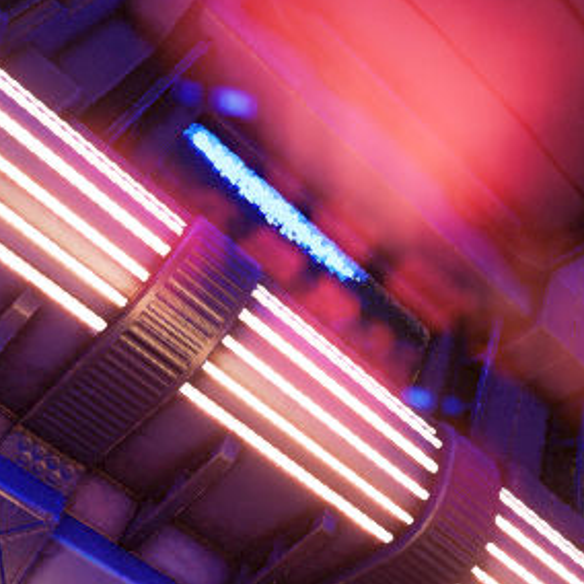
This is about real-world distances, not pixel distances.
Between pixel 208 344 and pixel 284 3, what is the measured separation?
3.62m

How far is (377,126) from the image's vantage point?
5.91 metres

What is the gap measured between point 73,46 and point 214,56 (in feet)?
3.63

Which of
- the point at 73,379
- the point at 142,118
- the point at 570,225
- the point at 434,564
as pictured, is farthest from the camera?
the point at 570,225

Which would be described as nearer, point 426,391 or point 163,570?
point 163,570

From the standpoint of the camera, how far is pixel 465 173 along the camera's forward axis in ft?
19.5

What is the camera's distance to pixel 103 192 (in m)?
3.06

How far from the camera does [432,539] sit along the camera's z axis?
3.41 meters

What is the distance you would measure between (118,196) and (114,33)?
2.58m

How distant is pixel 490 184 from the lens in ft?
20.2

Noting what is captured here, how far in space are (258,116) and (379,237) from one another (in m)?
1.54

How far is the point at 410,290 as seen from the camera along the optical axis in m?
6.16

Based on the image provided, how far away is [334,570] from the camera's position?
3.74m

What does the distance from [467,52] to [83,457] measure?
4.33 meters

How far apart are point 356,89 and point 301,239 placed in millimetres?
1428

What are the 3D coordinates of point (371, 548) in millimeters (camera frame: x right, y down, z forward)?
(442, 1378, 3580)

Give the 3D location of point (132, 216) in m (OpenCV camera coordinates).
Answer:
(-0.72, -0.35, 3.09)

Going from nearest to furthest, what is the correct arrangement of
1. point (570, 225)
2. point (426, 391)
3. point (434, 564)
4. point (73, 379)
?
point (73, 379) < point (434, 564) < point (426, 391) < point (570, 225)

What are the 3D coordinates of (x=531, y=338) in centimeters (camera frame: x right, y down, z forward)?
(230, 44, 614)

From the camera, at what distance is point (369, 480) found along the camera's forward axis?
3391 mm

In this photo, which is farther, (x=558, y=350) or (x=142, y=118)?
(x=558, y=350)

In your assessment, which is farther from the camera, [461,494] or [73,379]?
[461,494]

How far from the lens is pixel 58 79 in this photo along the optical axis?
4.00 metres
